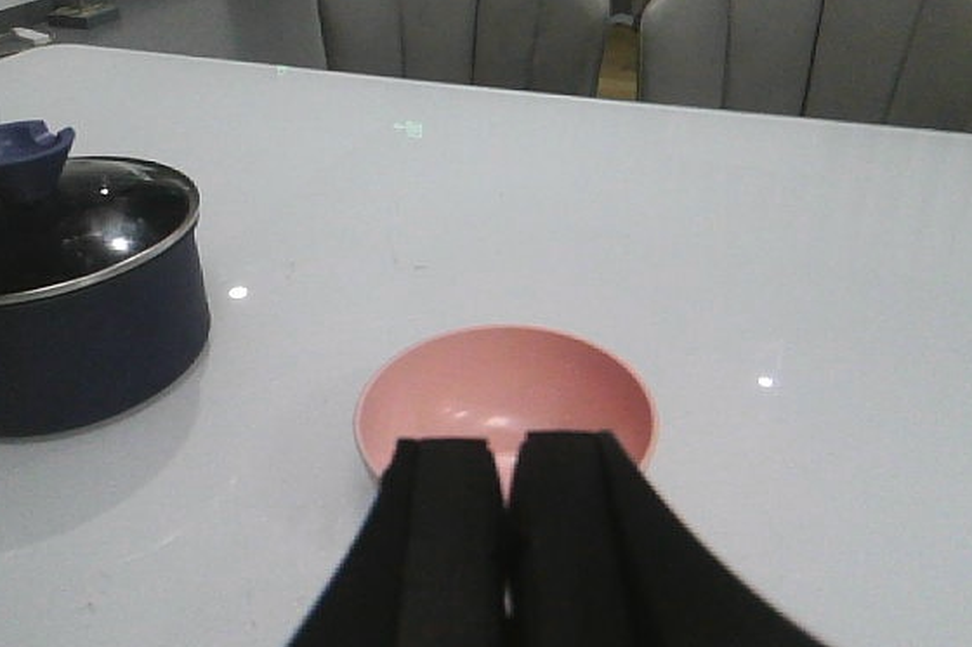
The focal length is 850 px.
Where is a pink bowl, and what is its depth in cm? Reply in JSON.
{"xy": [481, 382], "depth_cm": 43.4}
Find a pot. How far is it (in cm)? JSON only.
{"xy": [72, 311], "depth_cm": 41.8}
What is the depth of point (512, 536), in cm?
10.1
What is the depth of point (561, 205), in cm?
69.2
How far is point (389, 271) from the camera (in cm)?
60.2
